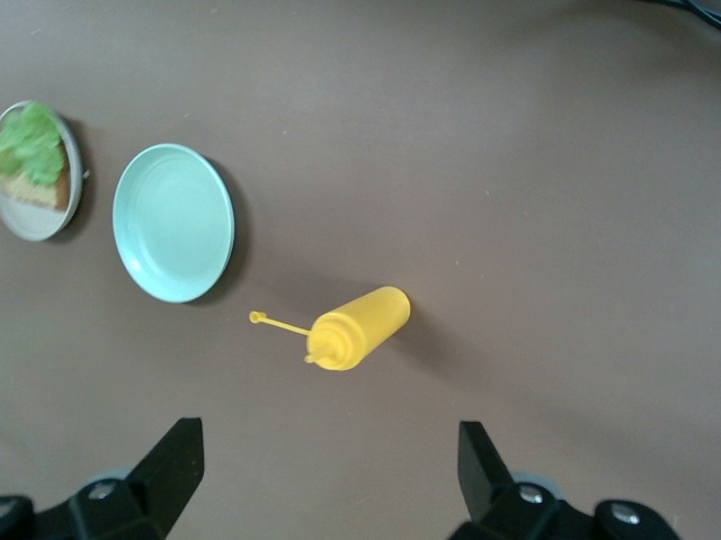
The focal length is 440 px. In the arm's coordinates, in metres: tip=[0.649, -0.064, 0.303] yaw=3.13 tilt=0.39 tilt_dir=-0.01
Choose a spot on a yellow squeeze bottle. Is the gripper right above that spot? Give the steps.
Yellow squeeze bottle: at (346, 332)
Where the gripper would land: (463, 297)
Error right in the image: about -0.066 m
Error up in the image: about -0.007 m
Image right, in the arm's axes = (cos(yaw), sin(yaw)) = (cos(3.13), sin(3.13)) = (-1.000, 0.012)
Image up, in the arm's axes = (-sin(yaw), cos(yaw)) = (-0.012, -1.000)
Move = error right * image right + error up * image up = -0.066 * (-1.000, 0.012) + (-0.007) * (-0.012, -1.000) = (0.066, 0.006) m
Goal = tip + move = (0.649, -0.064) + (0.066, 0.006) = (0.715, -0.058) m
Length of the move = sqrt(0.066^2 + 0.006^2) = 0.066 m
Lined up (within 0.02 m)? 0.066 >= 0.02, so no
